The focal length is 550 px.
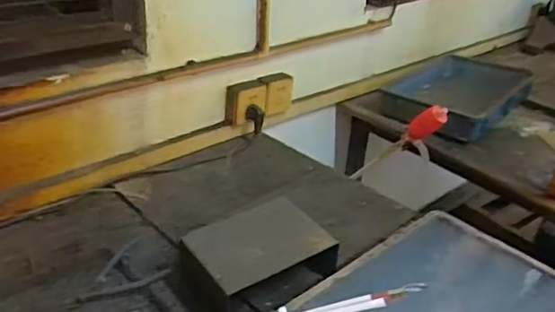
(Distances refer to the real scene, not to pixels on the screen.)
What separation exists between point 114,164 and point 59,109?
171 millimetres

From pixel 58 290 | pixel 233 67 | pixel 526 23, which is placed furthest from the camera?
pixel 526 23

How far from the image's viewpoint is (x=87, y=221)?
3.217 ft

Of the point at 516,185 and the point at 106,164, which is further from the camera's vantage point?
the point at 516,185

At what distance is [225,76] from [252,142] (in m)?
0.173

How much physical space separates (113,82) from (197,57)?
0.666ft

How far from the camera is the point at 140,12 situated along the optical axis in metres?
1.052

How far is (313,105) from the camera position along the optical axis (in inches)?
62.75

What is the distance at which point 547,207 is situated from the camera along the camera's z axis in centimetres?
132.7

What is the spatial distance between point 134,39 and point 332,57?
62.2cm

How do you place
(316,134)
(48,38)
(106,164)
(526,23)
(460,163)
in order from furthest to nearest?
(526,23)
(316,134)
(460,163)
(106,164)
(48,38)

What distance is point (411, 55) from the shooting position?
5.608 feet

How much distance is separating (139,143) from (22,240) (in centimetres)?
33.5

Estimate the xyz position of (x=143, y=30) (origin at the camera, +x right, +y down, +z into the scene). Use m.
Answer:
(-0.264, -0.248, 1.076)

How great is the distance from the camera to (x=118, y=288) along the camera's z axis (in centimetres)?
84.7

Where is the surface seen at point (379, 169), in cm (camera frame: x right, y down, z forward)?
(29.5, 4.0, 158.6)

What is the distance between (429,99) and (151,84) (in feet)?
3.571

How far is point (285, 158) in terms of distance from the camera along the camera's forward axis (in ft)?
4.213

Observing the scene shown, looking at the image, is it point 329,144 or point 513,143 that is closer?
point 513,143

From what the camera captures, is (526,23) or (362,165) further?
(526,23)

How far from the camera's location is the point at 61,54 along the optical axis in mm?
983

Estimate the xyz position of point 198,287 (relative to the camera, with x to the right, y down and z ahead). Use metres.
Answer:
(-0.117, 0.196, 0.815)

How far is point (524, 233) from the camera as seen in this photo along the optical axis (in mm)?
2497
